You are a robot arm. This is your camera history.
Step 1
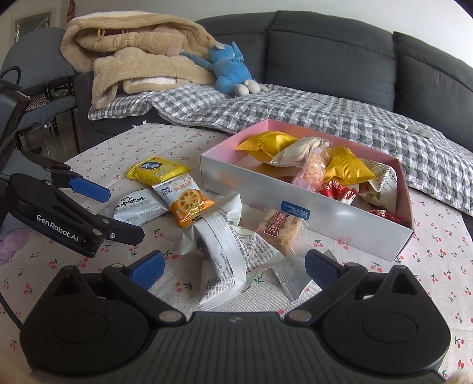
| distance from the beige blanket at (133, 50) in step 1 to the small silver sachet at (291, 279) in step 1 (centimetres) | 94.9 |
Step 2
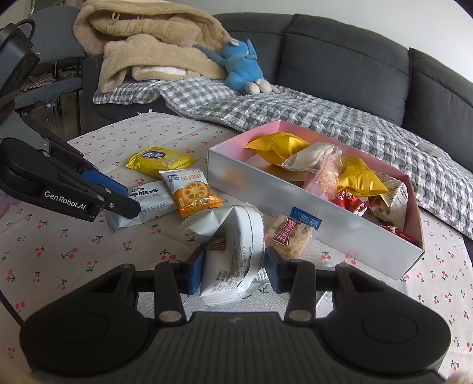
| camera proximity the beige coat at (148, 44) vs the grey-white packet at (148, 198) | grey-white packet |
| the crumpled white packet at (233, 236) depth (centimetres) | 12.4 |
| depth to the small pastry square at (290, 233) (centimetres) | 18.2 |
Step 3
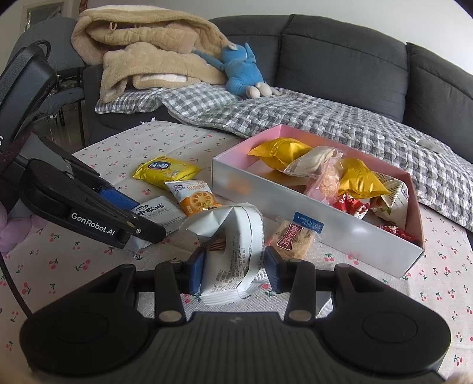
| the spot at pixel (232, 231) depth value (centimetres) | 12.5 |
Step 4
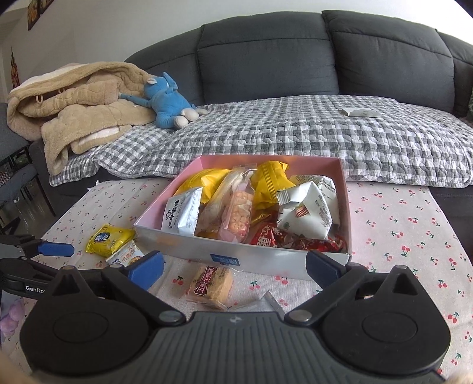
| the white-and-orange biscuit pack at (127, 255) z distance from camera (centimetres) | 25.6 |
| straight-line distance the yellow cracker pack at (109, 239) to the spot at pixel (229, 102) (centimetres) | 71.9 |
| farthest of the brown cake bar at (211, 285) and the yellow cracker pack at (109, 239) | yellow cracker pack |
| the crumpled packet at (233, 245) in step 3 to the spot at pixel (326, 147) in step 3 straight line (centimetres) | 23.4 |
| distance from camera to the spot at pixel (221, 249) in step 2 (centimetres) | 12.5 |
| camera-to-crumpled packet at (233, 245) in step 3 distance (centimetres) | 12.2 |
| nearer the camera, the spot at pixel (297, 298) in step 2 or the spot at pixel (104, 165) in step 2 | spot at pixel (297, 298) in step 2 |
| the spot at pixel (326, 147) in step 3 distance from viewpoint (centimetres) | 28.7 |
